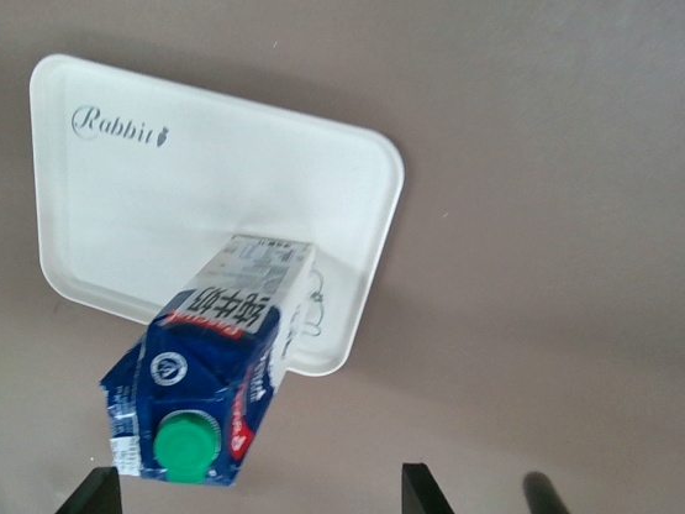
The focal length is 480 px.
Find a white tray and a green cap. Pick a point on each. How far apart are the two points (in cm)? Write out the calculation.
White tray: at (135, 213), depth: about 41.3 cm
Green cap: at (186, 444), depth: about 23.6 cm
Difference in the image plane: about 16.9 cm
Depth difference = 41.3 - 23.6 = 17.7 cm
Distance = sqrt(difference in the image plane^2 + depth difference^2) = sqrt(16.9^2 + 17.7^2) = 24.5 cm
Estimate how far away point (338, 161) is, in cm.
35.3
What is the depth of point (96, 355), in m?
0.504
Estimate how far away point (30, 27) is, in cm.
36.9
